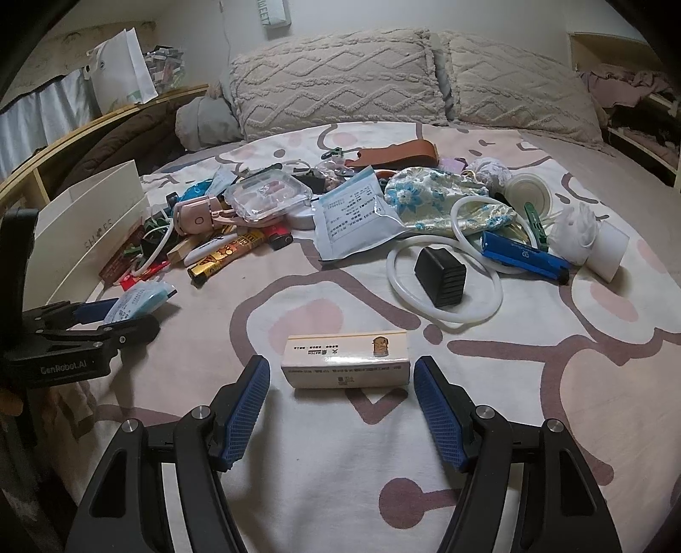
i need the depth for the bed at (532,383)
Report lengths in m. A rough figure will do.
0.10 m

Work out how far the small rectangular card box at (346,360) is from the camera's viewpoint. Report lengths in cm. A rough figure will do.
10 cm

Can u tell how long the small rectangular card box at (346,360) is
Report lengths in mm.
53 mm

